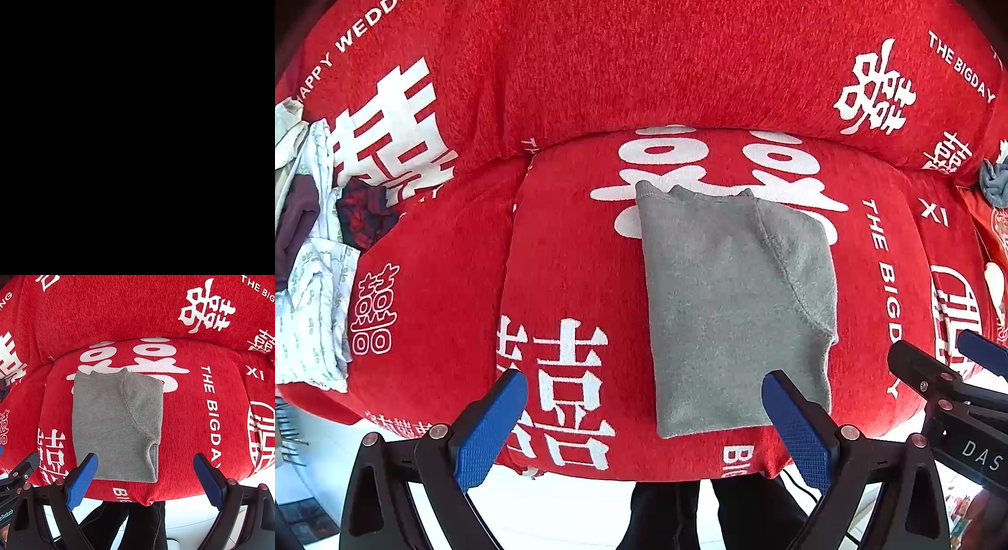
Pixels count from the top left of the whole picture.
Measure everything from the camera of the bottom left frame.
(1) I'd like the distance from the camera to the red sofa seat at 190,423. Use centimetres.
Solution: 33.0 cm
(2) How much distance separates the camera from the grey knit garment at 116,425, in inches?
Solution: 11.6 in
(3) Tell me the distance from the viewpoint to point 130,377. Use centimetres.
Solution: 33.1 cm
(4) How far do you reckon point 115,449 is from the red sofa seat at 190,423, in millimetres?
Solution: 207 mm
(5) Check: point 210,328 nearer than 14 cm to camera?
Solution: No
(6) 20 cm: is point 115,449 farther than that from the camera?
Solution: Yes
